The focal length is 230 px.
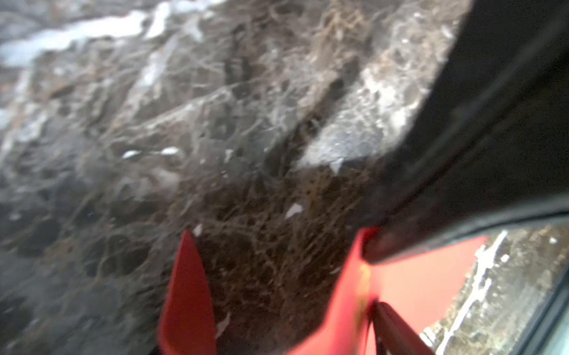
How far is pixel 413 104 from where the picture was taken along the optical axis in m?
0.12

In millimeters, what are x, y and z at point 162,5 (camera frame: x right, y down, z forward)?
(-39, -52, 76)

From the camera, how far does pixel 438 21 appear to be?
0.12 meters

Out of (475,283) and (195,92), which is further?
(475,283)

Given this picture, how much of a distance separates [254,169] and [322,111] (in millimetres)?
38

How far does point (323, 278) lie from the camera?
0.12 m

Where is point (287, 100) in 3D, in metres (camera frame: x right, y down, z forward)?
(0.001, -0.030, 0.097)

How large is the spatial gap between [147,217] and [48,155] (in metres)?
0.03

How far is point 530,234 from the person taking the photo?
19.1 centimetres

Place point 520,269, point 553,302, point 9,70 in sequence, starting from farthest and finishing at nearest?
point 553,302, point 520,269, point 9,70

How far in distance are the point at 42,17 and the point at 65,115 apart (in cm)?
2.5

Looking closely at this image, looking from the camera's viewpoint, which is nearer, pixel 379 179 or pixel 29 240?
pixel 29 240

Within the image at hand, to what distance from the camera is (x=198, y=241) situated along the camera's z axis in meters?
0.09

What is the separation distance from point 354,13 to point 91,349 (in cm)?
16.0

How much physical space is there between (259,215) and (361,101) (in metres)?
0.07

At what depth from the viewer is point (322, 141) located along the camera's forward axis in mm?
106

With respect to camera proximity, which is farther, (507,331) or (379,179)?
(507,331)

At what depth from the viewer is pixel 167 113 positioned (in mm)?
81

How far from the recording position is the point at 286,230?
10.6 centimetres

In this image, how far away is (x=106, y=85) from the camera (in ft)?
0.24

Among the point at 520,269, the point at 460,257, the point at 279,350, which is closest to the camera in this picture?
the point at 279,350

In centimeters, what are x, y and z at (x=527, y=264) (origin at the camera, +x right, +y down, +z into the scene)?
(20.7, 7.0, 19.7)
